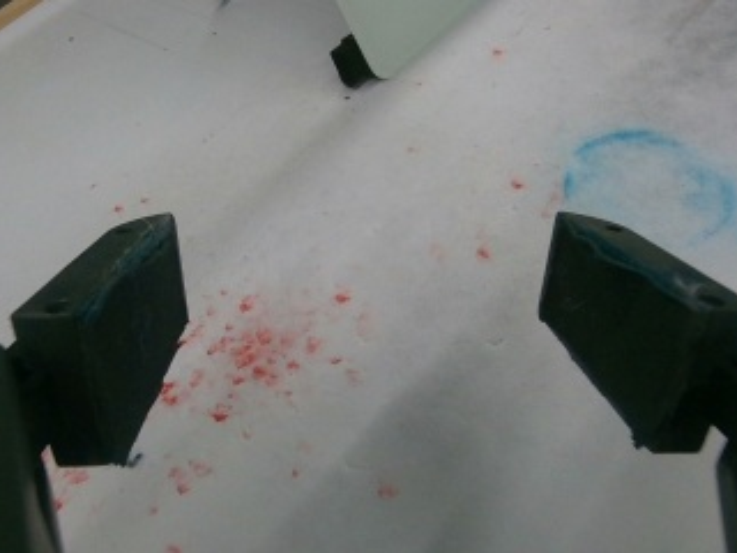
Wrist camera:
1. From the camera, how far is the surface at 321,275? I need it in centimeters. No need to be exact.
~17 centimetres
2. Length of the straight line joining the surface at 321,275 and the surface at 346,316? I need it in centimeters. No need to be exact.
~2 centimetres
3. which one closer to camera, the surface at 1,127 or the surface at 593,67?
the surface at 593,67
